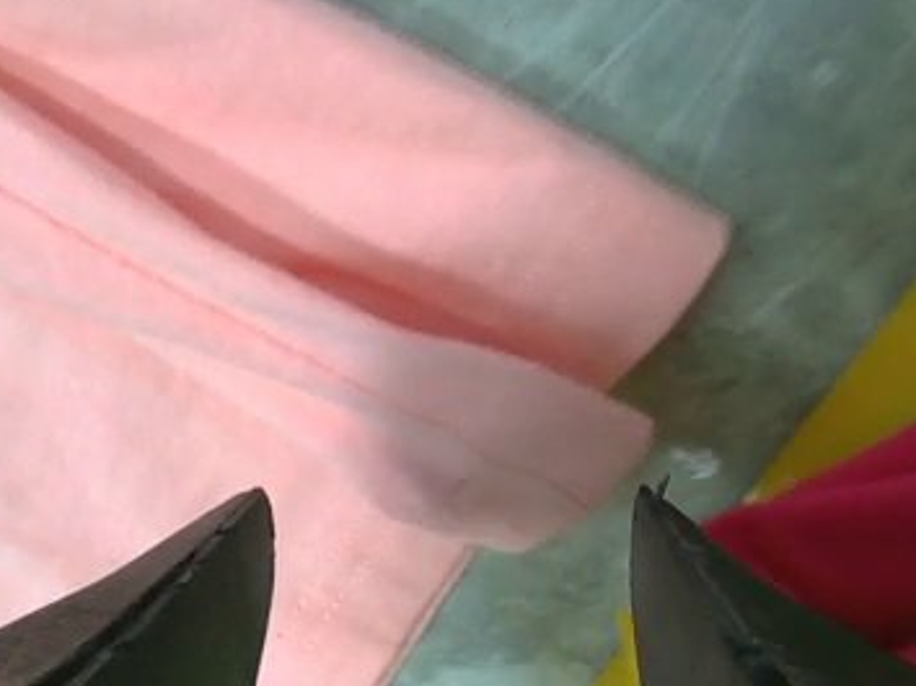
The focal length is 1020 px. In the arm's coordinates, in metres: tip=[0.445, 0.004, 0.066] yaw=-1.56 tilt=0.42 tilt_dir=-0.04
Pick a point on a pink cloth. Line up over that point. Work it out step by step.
Pink cloth: pixel (58, 234)
Going straight down, the gripper lands at: (451, 412)
Offset right in the image ≈ -0.070 m
Offset up in the image ≈ 0.029 m
Image right, in the arm's axes = (cos(yaw), sin(yaw)) = (cos(-1.56), sin(-1.56)) = (0.011, -1.000)
Image up, in the arm's axes = (-sin(yaw), cos(yaw)) = (1.000, 0.011)
Move = offset right × image right + offset up × image up = -0.070 × (0.011, -1.000) + 0.029 × (1.000, 0.011) = (0.028, 0.070) m
Goal = tip + move = (0.445, 0.004) + (0.028, 0.070) = (0.473, 0.074) m
Distance to move = √(0.028² + 0.070²) = 0.075 m
Lined up already (within 0.02 m)? 0.075 ≥ 0.02, so no
